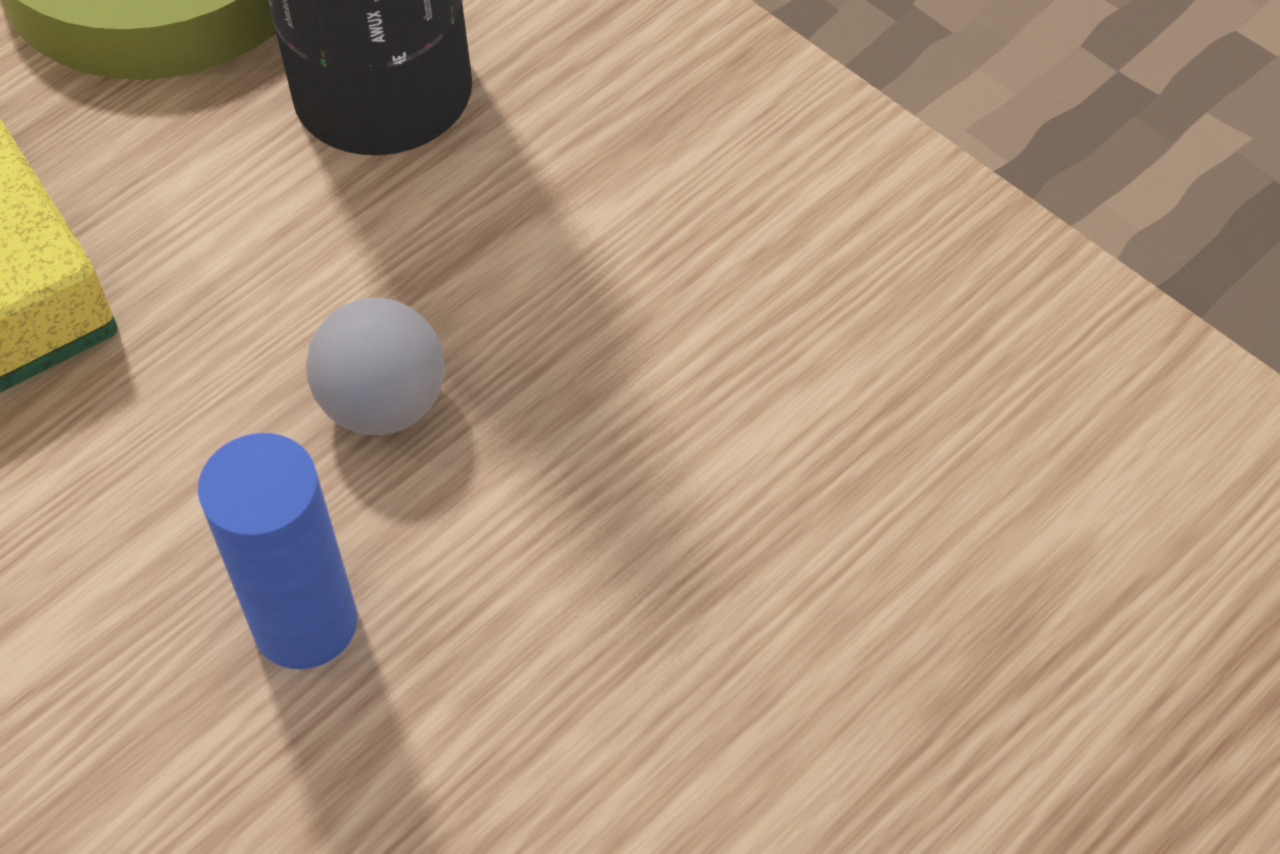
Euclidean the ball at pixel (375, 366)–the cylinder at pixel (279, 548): 8.2 cm
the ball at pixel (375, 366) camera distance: 56.9 cm
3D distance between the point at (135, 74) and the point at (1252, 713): 40.6 cm
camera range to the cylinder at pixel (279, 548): 50.4 cm
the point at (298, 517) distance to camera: 49.9 cm
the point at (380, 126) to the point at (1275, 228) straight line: 123.0 cm
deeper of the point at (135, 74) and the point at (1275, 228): The point at (1275, 228)
